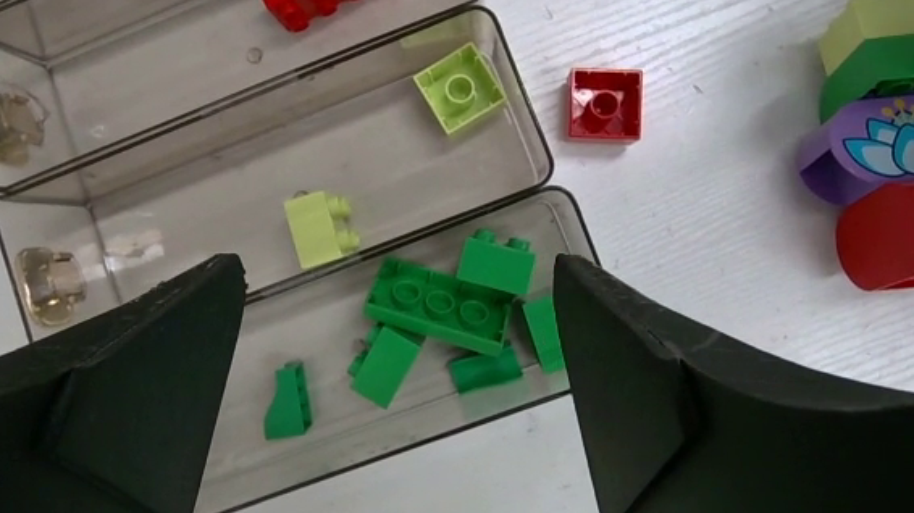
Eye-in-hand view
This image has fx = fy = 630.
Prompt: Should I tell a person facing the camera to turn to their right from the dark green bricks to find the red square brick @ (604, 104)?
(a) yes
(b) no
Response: b

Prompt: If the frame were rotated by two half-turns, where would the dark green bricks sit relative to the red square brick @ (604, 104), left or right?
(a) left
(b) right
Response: a

